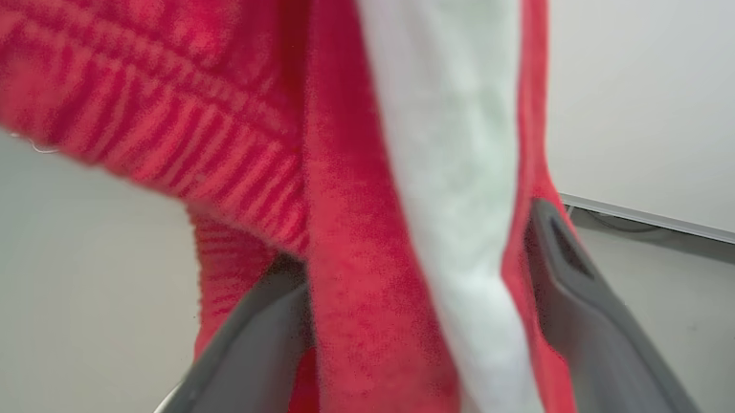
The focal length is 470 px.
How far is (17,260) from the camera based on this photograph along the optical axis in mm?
847

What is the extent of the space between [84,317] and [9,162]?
547mm

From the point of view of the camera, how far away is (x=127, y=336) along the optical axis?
2.309 ft

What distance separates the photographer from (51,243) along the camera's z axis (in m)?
0.870

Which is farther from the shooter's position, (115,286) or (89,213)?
(89,213)

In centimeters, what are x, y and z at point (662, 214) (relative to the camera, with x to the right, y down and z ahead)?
(43.0, 1.3, 63.0)

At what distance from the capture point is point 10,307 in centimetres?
77.6

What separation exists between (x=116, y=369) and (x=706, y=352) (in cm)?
78.1

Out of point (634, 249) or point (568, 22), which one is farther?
point (634, 249)

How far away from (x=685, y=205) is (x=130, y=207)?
92.9 cm

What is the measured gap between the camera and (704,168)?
1.823 ft

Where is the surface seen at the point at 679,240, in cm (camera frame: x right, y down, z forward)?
(50.6, 5.7, 69.7)

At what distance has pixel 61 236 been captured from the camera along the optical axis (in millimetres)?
877

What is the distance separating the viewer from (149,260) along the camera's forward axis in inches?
31.75

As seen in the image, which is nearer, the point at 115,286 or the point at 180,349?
the point at 180,349

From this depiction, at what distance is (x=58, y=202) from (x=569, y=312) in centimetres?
106.6

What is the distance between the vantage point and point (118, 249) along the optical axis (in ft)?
2.733

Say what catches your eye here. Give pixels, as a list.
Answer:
- hanging cloth (394, 132)
